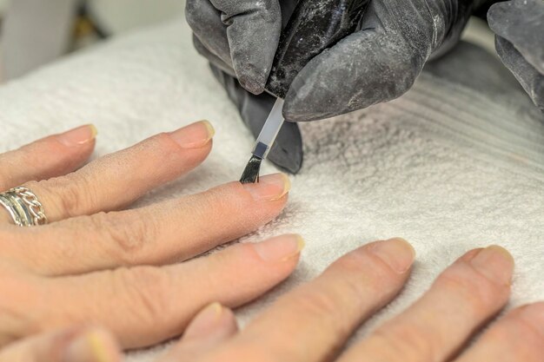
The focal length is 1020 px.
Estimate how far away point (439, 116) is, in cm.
31.2
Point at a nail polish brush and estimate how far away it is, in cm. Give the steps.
Position in the image: (263, 143)
Endpoints: (246, 182), (282, 100)
Apparent span = √((282 − 246)² + (182 − 100)²) = 90 px
Physical span ≈ 2.4 cm
Distance = focal length × physical span ÷ apparent span = 1020 × 2.4 ÷ 90 = 27.2 cm
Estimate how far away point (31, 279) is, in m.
0.230
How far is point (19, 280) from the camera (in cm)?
22.8
